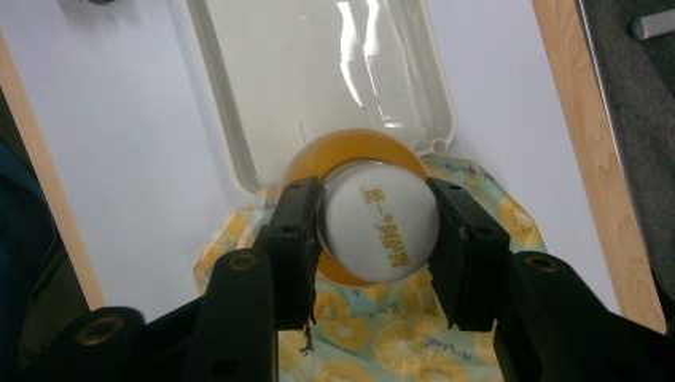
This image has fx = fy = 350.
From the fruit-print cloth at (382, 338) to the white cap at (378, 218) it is 0.221 m.
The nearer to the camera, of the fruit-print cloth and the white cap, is the white cap.
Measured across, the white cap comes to 0.032 m.
